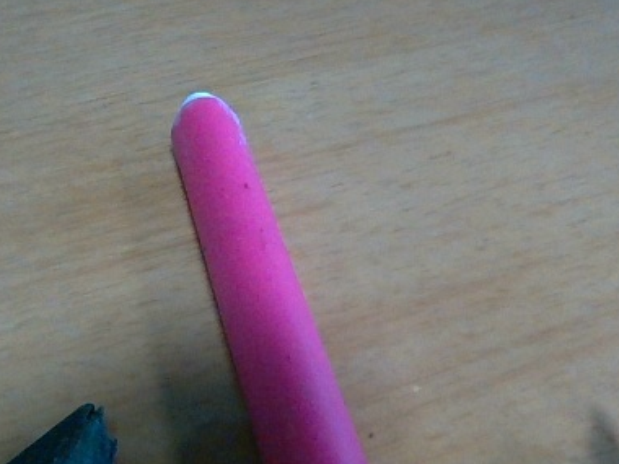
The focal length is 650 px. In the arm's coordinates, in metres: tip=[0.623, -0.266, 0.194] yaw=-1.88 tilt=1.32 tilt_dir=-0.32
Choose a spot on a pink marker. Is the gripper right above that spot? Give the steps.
Pink marker: pixel (271, 328)
Going straight down, the gripper lands at: (361, 440)
Error right in the picture ≈ -0.015 m
Error up in the picture ≈ 0.019 m
Picture right, in the arm's axes = (cos(yaw), sin(yaw)) = (cos(-1.88), sin(-1.88)) = (-0.304, -0.953)
Picture up, in the arm's axes = (-sin(yaw), cos(yaw)) = (0.953, -0.304)
Move = error right × picture right + error up × picture up = -0.015 × (-0.304, -0.953) + 0.019 × (0.953, -0.304) = (0.023, 0.009) m
Goal = tip + move = (0.623, -0.266) + (0.023, 0.009) = (0.646, -0.257) m
Length of the move = √(0.023² + 0.009²) = 0.025 m
Lined up (within 0.02 m)? 0.025 ≥ 0.02, so no
